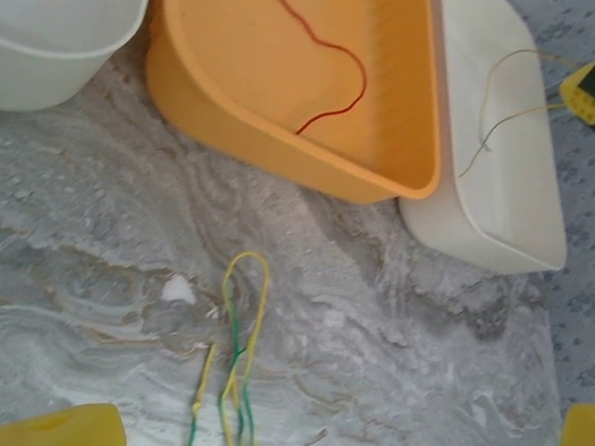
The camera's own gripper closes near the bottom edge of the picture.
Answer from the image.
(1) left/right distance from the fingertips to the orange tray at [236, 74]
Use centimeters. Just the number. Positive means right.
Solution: -7.9
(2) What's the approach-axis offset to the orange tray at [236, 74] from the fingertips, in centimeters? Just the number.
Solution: 29.4
